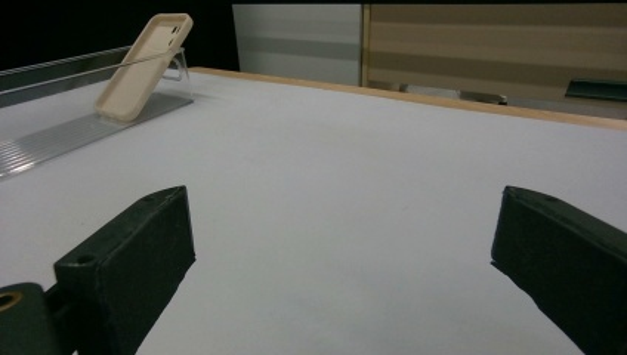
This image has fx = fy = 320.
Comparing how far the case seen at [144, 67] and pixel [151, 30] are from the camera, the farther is pixel [151, 30].
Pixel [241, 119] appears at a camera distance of 0.401 metres.
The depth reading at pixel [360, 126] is 0.366 metres.
